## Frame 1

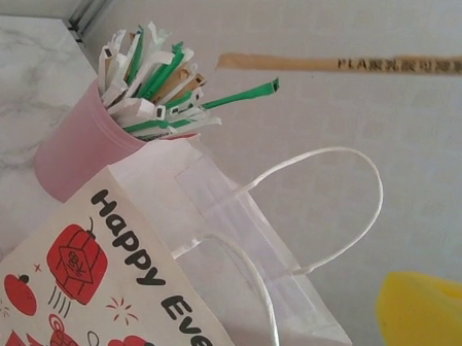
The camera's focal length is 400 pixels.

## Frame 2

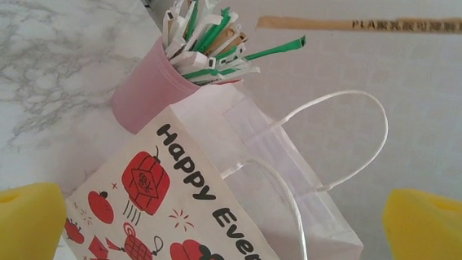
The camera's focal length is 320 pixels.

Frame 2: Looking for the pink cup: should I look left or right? Left
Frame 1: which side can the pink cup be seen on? Left
